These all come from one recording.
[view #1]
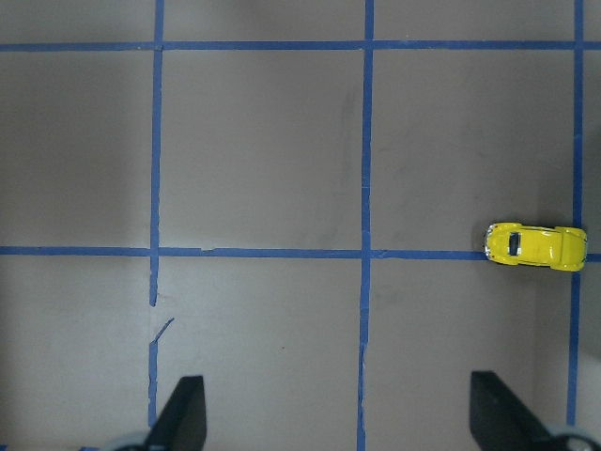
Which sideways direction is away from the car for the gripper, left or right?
left
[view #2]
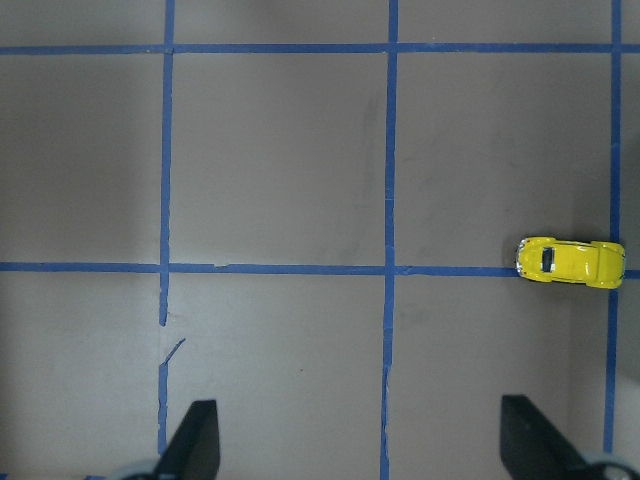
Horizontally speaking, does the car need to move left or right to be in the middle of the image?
left
